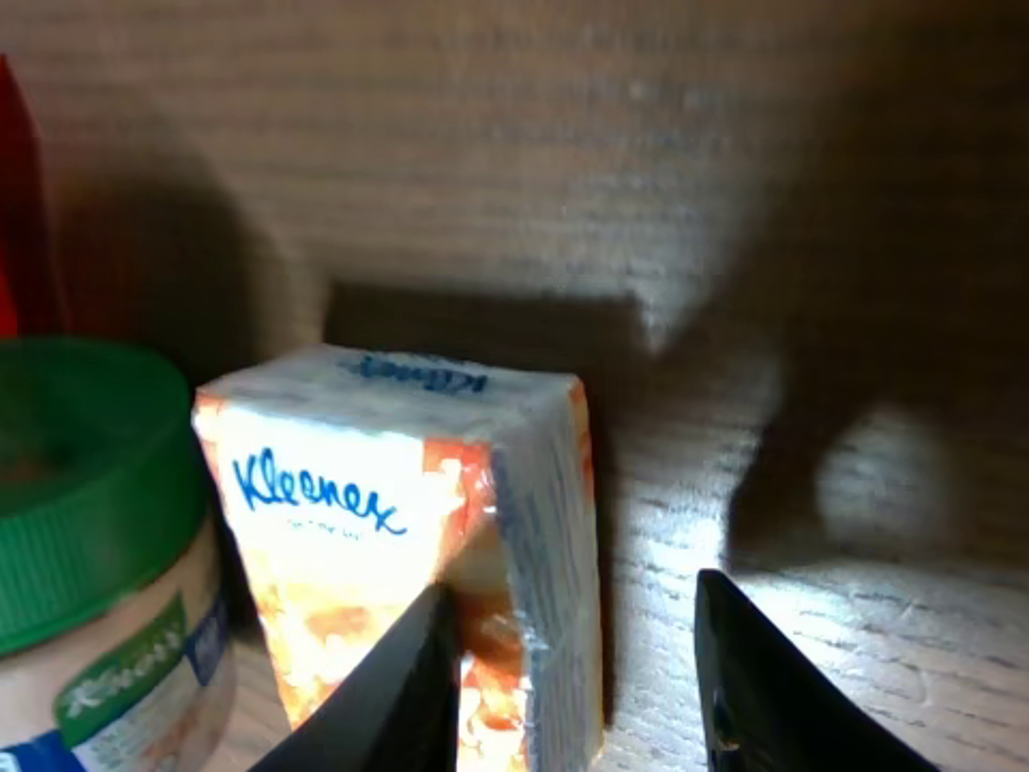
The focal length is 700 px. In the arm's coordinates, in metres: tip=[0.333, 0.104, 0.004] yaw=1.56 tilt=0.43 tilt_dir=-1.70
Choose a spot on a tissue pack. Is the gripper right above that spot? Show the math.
Tissue pack: pixel (406, 505)
Going straight down, the gripper lands at: (572, 617)
Offset right in the picture ≈ -0.019 m
Offset up in the picture ≈ 0.019 m
Picture right, in the arm's axes = (cos(yaw), sin(yaw)) = (cos(1.56), sin(1.56)) = (0.011, 1.000)
Picture up, in the arm's axes = (-sin(yaw), cos(yaw)) = (-1.000, 0.011)
Move = offset right · picture right + offset up · picture up = -0.019 · (0.011, 1.000) + 0.019 · (-1.000, 0.011) = (-0.019, -0.019) m
New position = tip + move = (0.333, 0.104) + (-0.019, -0.019) = (0.314, 0.085) m
Distance to move = √((-0.019)² + (-0.019)²) = 0.027 m
Lined up (within 0.02 m)? 0.027 ≥ 0.02, so no
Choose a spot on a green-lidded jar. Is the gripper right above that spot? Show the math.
Green-lidded jar: pixel (28, 483)
Going straight down, the gripper lands at: (572, 617)
Offset right in the picture ≈ -0.077 m
Offset up in the picture ≈ 0.015 m
Picture right, in the arm's axes = (cos(yaw), sin(yaw)) = (cos(1.56), sin(1.56)) = (0.011, 1.000)
Picture up, in the arm's axes = (-sin(yaw), cos(yaw)) = (-1.000, 0.011)
Move = offset right · picture right + offset up · picture up = -0.077 · (0.011, 1.000) + 0.015 · (-1.000, 0.011) = (-0.016, -0.077) m
New position = tip + move = (0.333, 0.104) + (-0.016, -0.077) = (0.317, 0.027) m
Distance to move = √((-0.016)² + (-0.077)²) = 0.079 m
Lined up (within 0.02 m)? 0.079 ≥ 0.02, so no
